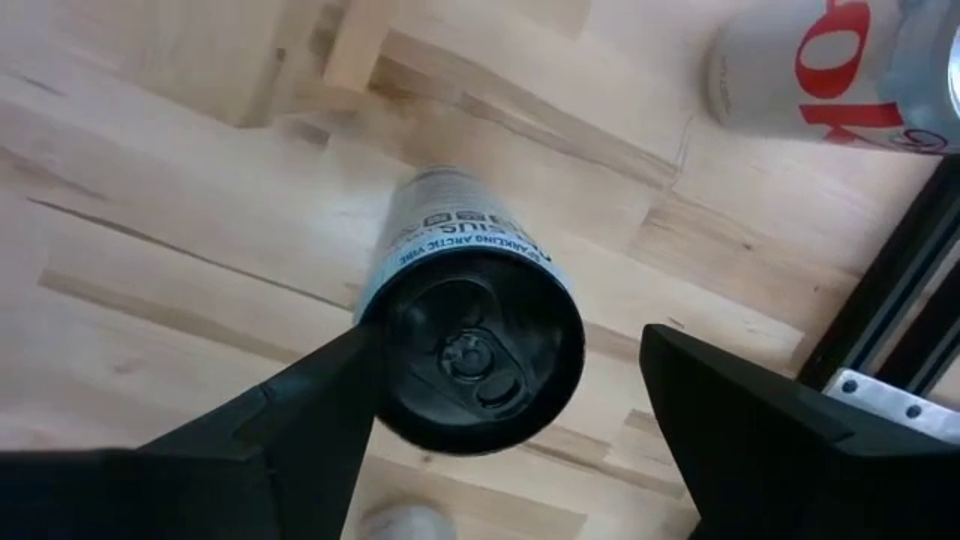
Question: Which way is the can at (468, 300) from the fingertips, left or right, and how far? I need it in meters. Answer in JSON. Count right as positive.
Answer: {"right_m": -0.012}

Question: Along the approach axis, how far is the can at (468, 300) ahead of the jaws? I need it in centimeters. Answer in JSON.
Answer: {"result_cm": 0.8}

